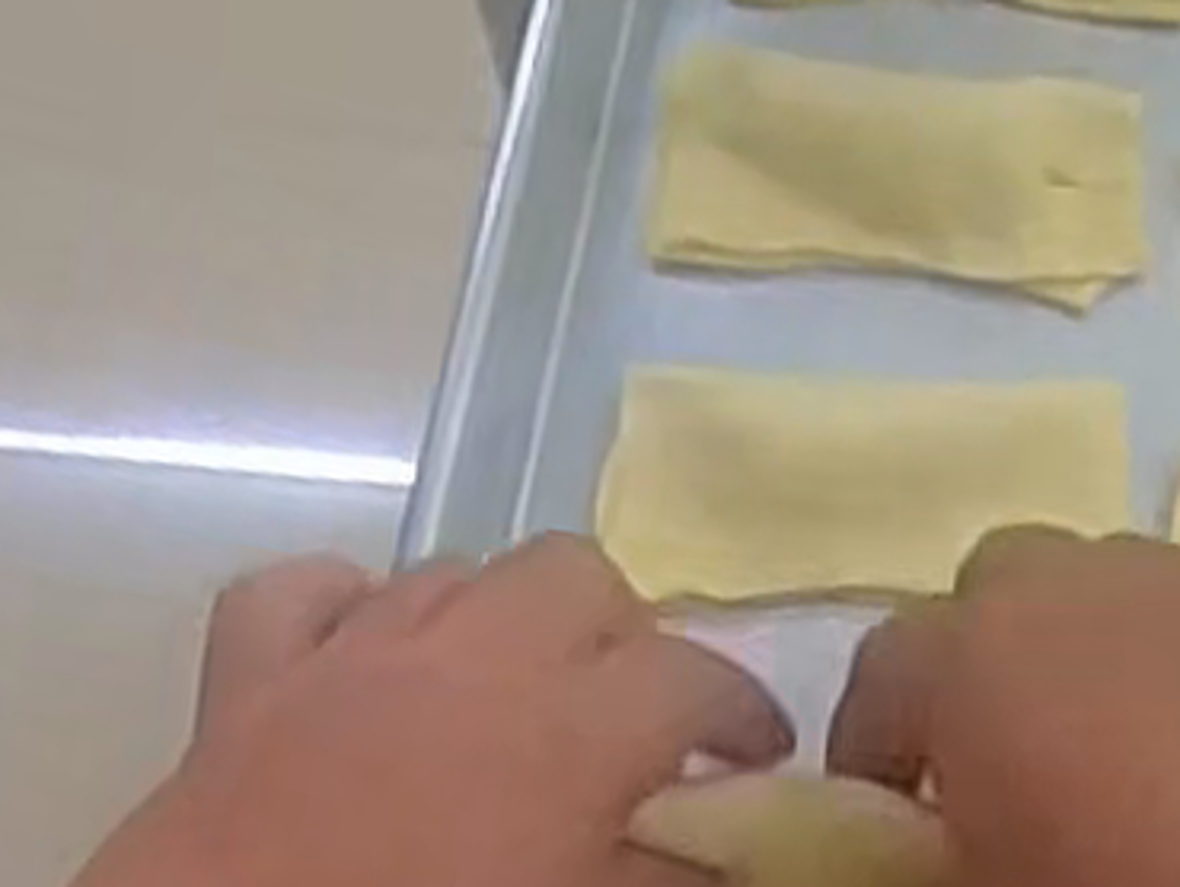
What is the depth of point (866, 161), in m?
0.51
